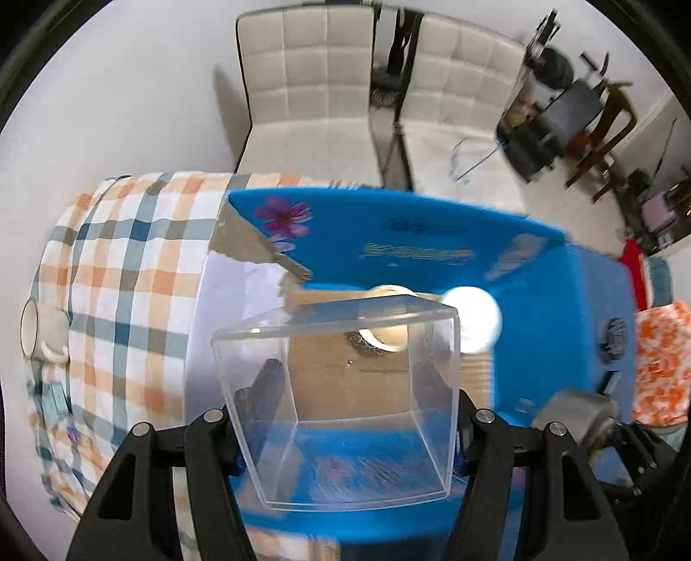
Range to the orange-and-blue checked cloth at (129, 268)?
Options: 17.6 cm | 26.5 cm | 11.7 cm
26.5 cm

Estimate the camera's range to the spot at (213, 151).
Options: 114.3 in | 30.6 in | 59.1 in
30.6 in

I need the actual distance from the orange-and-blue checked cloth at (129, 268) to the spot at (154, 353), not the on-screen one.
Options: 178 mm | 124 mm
124 mm

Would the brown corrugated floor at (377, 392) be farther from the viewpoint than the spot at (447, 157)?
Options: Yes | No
No

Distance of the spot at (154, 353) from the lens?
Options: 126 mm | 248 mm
248 mm

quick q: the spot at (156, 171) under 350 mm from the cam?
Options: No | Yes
No

